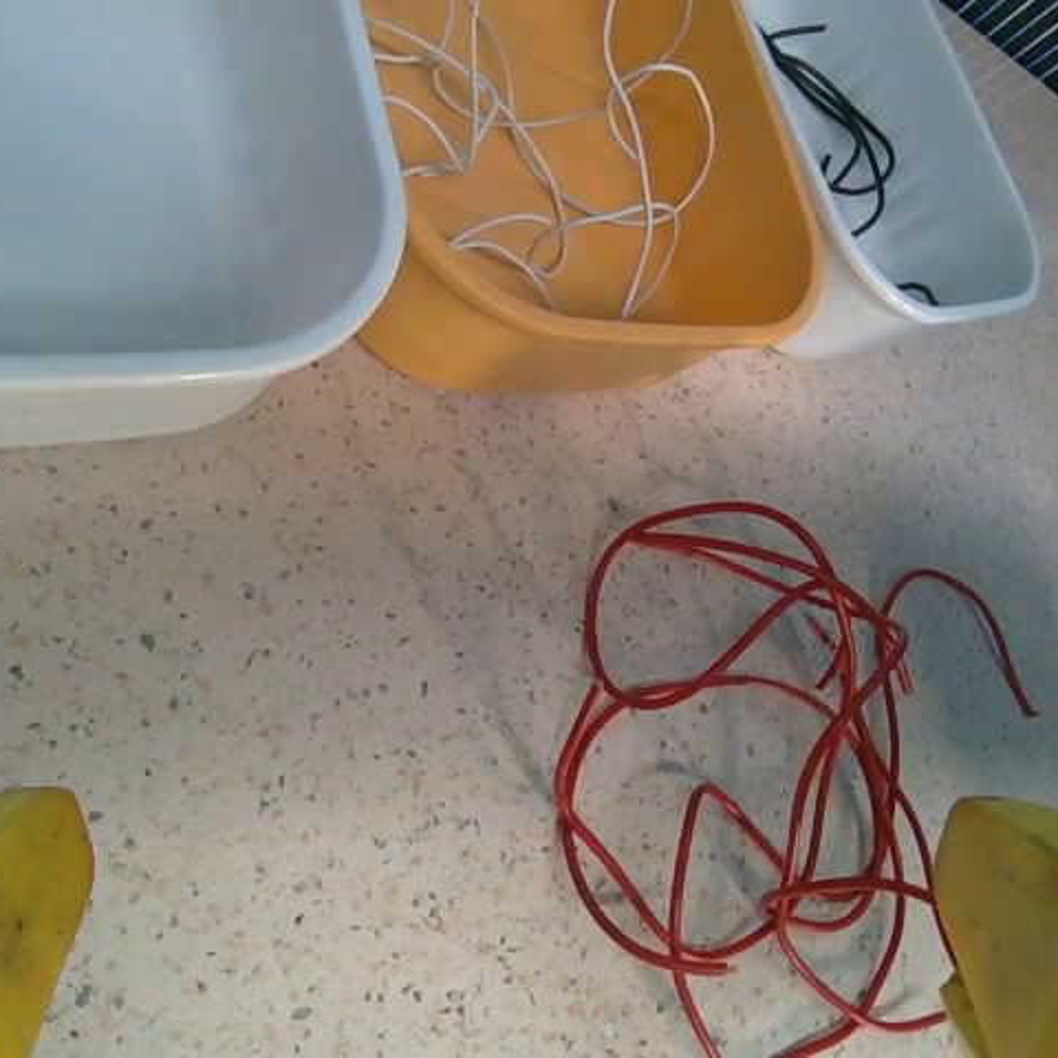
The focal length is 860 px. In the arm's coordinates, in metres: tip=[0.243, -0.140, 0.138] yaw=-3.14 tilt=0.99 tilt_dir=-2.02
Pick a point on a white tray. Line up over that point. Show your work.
White tray: at (84, 219)
Going straight down, the gripper lands at: (201, 852)
Offset right in the image: about -0.053 m
Offset up in the image: about 0.151 m
Image right, in the arm's axes = (cos(yaw), sin(yaw)) = (cos(-3.14), sin(-3.14)) = (-1.000, -0.002)
Image up, in the arm's axes = (-sin(yaw), cos(yaw)) = (0.002, -1.000)
Move = offset right * image right + offset up * image up = -0.053 * (-1.000, -0.002) + 0.151 * (0.002, -1.000) = (0.053, -0.151) m
Goal = tip + move = (0.243, -0.140) + (0.053, -0.151) = (0.296, -0.291) m
Distance to move = sqrt(0.053^2 + (-0.151)^2) = 0.160 m
Lined up before the move (within 0.02 m)? 0.160 >= 0.02, so no
